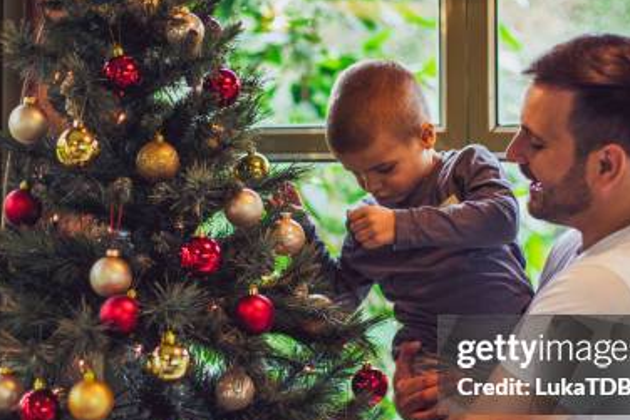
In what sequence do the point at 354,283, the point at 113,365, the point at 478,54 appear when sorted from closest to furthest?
the point at 113,365
the point at 354,283
the point at 478,54

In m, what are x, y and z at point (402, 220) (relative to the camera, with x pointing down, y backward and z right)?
(0.02, -1.82, 0.15)

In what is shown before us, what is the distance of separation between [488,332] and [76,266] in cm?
75

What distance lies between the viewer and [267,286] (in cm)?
162

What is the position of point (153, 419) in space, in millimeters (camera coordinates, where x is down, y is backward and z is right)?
(310, -1548, -239)

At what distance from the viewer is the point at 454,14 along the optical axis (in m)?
2.31

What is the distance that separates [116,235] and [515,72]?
1.15m

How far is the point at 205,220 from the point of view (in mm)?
1567

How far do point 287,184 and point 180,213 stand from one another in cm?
24

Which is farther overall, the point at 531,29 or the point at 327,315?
the point at 531,29

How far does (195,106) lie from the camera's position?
160 cm

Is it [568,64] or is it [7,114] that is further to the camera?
[7,114]

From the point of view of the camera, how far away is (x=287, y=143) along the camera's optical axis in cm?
234

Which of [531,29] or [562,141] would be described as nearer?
[562,141]

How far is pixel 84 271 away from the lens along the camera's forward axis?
5.01ft

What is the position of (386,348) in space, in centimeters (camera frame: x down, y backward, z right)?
(32, -240, 16)

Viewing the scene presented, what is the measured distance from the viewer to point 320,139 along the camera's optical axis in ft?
7.66

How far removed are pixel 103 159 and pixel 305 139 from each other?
2.74 feet

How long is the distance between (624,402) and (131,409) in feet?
2.45

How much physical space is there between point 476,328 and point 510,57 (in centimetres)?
75

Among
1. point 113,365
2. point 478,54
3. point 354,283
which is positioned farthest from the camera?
point 478,54

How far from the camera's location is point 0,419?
1.51m

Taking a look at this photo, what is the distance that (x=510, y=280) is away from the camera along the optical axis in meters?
1.93
